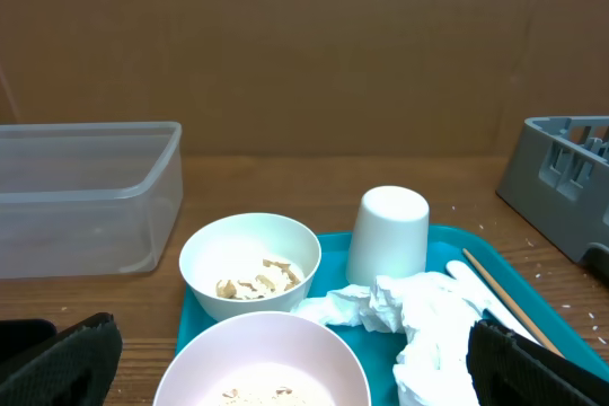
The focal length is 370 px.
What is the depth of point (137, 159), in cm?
46.7
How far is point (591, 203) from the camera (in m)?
0.36
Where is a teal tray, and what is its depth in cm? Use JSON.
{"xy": [376, 347], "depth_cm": 28.4}
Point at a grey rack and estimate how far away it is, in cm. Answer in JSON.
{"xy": [576, 185], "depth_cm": 38.1}
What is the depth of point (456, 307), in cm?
25.8
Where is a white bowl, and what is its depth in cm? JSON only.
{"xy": [270, 349], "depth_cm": 25.3}
